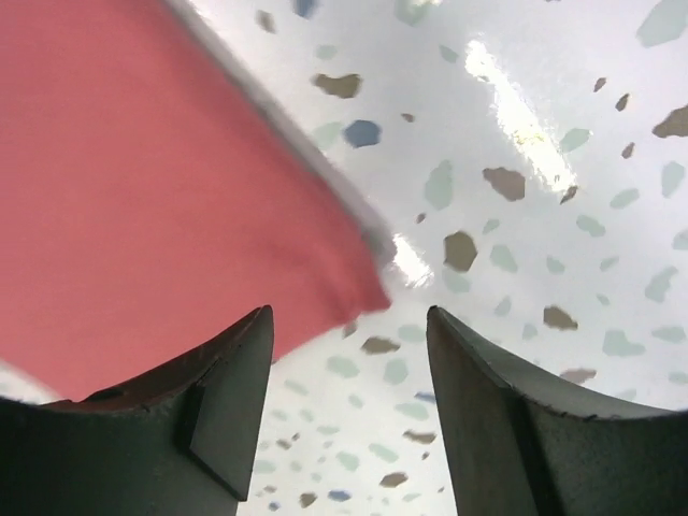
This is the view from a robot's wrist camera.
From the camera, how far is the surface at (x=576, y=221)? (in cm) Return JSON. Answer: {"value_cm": 18}
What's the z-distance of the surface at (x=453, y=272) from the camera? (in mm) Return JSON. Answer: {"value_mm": 206}
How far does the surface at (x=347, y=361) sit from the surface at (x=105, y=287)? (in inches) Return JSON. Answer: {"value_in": 5}
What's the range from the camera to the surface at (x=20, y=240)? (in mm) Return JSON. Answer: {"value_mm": 211}
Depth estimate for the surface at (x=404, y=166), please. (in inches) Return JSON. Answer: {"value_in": 7}
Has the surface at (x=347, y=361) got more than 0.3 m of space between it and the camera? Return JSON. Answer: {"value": false}
